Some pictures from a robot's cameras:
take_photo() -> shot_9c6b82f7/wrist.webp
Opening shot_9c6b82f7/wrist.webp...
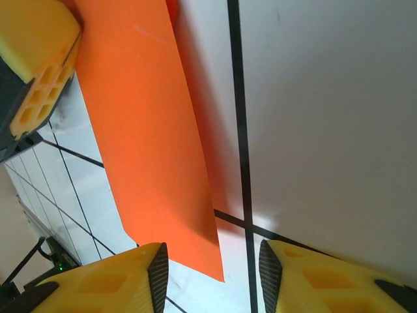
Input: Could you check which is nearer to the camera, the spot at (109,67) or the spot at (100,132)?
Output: the spot at (109,67)
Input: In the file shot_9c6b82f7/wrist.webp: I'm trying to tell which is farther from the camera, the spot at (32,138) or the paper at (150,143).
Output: the spot at (32,138)
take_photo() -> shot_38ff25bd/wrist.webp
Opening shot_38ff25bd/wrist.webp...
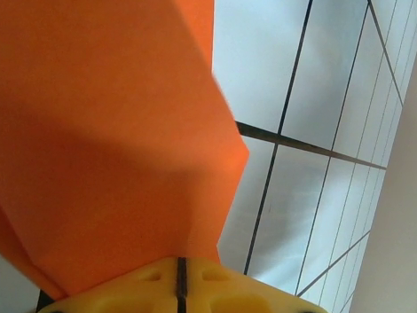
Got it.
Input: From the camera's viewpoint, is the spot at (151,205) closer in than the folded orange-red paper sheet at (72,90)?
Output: no
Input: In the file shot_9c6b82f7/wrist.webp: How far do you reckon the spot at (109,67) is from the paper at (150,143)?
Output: 4.0 cm
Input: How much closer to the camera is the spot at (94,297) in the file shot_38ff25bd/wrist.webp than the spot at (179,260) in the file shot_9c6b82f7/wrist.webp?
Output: 7.6 cm
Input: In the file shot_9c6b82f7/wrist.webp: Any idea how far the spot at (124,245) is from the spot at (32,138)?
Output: 10.6 cm
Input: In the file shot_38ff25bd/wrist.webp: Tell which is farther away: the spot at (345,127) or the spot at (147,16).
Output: the spot at (345,127)
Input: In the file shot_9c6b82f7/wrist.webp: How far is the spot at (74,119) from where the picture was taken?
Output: 17.6 cm
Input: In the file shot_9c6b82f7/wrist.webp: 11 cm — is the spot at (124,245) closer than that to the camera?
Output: no
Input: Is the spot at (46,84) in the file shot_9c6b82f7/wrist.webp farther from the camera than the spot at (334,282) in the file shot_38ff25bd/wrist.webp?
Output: no
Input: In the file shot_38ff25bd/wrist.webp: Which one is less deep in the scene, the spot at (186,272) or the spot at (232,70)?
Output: the spot at (186,272)
